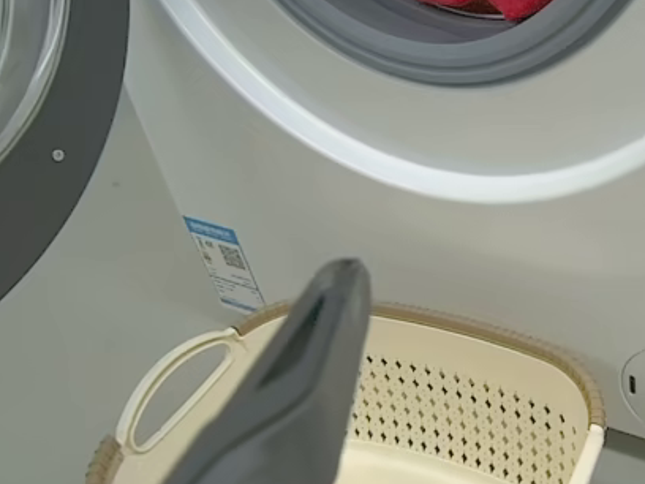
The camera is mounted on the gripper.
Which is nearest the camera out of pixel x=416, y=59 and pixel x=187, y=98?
Pixel x=416, y=59.
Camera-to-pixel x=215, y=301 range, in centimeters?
85.7 cm.
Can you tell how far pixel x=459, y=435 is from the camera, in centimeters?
58.0 cm.
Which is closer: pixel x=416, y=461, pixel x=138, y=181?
Pixel x=416, y=461.
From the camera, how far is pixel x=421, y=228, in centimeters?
55.0 cm.
